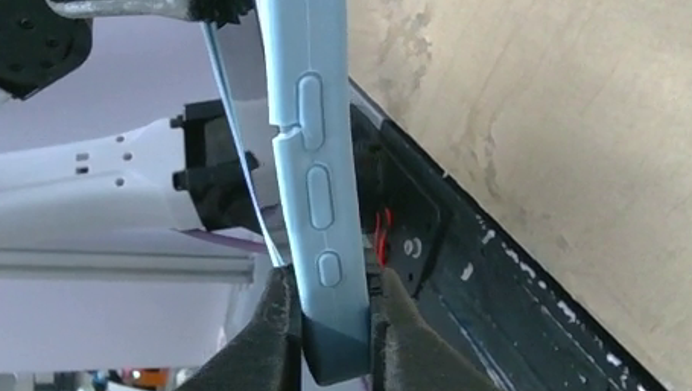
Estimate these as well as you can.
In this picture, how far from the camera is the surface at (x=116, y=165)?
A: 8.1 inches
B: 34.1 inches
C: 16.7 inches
C
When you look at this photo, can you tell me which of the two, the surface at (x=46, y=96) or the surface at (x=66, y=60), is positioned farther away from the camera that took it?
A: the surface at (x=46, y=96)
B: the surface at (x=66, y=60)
A
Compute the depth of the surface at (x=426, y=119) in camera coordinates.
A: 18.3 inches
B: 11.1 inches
A
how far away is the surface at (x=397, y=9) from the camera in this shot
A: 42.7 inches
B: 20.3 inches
B
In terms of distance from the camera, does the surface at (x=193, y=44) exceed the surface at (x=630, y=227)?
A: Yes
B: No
A
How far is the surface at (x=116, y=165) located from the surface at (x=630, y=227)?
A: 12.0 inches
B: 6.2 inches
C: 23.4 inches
A
